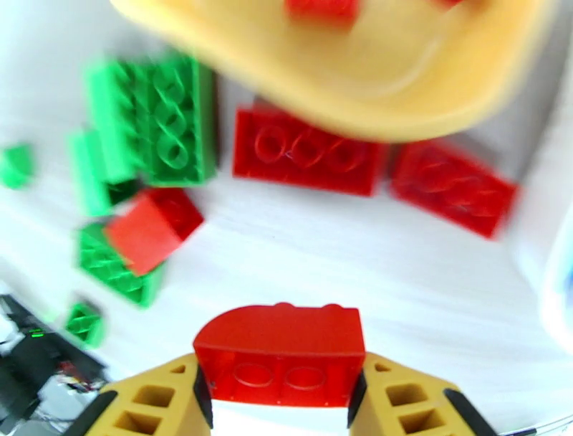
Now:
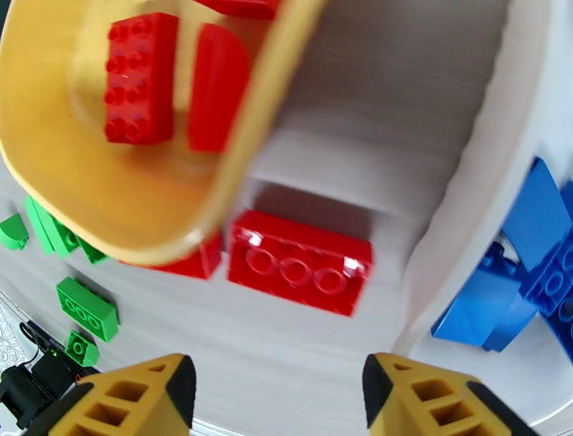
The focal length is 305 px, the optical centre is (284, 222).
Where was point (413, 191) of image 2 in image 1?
[523, 143]
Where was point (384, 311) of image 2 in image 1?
[491, 251]
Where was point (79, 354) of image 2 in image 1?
[79, 334]
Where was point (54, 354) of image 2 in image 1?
[35, 335]
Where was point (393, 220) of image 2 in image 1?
[510, 164]
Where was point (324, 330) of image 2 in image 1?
[439, 273]
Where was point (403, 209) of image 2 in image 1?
[517, 156]
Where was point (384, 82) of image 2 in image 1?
hidden
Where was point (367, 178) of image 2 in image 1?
[497, 125]
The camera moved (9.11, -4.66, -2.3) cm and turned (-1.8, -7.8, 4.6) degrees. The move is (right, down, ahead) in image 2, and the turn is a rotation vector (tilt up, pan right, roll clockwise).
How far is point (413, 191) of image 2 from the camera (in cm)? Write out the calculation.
Match in image 1: (523, 143)
Lens distortion: too large to triangulate
Depth ≈ 12.7 cm
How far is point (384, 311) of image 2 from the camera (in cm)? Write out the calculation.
Match in image 1: (491, 251)
Lens distortion: too large to triangulate
Depth ≈ 15.5 cm
